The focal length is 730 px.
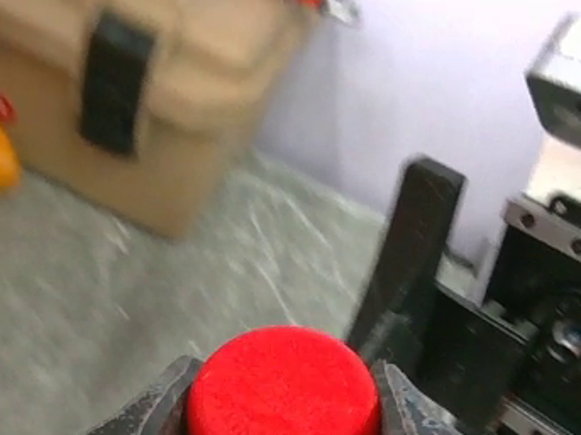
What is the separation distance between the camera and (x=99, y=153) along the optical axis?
618mm

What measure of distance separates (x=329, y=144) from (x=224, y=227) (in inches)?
7.09

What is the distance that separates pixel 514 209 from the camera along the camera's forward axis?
253 millimetres

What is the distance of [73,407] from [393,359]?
34.1cm

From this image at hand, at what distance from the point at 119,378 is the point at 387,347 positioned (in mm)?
352

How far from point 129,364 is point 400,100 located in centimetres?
38.7

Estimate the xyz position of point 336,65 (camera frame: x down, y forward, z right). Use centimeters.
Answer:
(-15.4, 76.6, 4.8)

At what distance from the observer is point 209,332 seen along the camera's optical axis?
24.27 inches

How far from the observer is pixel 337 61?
763mm

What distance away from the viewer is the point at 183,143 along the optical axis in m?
0.573

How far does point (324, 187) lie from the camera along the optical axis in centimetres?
85.7

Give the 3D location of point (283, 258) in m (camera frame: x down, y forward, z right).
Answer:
(0.040, 0.707, -0.006)

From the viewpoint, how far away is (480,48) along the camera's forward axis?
70.3 centimetres

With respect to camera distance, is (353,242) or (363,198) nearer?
(353,242)

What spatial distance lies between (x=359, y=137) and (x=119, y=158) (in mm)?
300

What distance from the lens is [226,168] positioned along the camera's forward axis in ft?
2.287

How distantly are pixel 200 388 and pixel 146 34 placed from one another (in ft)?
1.467

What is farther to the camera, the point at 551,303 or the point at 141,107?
the point at 141,107

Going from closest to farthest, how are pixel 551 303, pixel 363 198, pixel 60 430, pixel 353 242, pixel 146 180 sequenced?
pixel 551 303 < pixel 60 430 < pixel 146 180 < pixel 353 242 < pixel 363 198

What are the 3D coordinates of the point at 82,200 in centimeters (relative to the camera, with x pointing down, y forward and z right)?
(-1.4, 67.7, -18.8)

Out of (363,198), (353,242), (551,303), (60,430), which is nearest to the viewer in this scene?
(551,303)

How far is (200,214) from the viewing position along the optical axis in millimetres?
713

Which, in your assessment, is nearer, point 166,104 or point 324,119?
point 166,104
